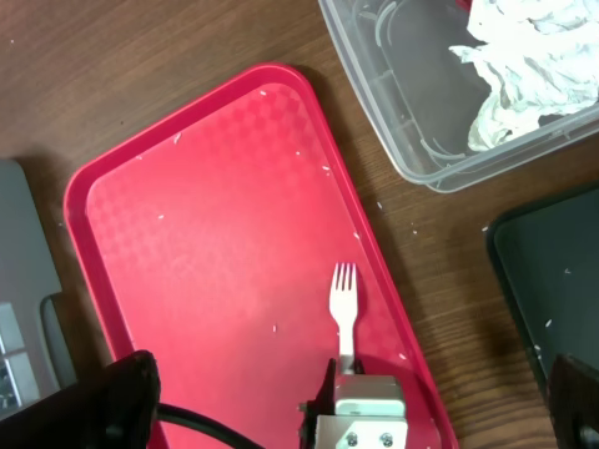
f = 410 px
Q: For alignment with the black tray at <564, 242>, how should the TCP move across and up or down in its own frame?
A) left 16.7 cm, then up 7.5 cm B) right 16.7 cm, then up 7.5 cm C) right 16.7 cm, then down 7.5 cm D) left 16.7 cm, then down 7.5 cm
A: C) right 16.7 cm, then down 7.5 cm
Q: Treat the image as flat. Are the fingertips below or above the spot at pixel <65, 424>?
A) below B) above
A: B) above
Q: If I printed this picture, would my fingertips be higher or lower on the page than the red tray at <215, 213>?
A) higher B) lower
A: B) lower
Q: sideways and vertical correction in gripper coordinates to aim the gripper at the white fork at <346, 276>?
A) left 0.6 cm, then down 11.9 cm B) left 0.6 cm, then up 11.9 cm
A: A) left 0.6 cm, then down 11.9 cm
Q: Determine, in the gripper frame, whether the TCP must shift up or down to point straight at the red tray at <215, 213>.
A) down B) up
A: A) down
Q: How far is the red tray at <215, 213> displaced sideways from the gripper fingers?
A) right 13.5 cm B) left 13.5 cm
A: B) left 13.5 cm
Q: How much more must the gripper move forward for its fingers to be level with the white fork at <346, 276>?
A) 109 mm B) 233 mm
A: B) 233 mm
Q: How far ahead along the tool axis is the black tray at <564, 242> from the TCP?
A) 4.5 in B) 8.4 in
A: B) 8.4 in
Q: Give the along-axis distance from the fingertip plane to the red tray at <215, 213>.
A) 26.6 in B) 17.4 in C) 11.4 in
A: C) 11.4 in
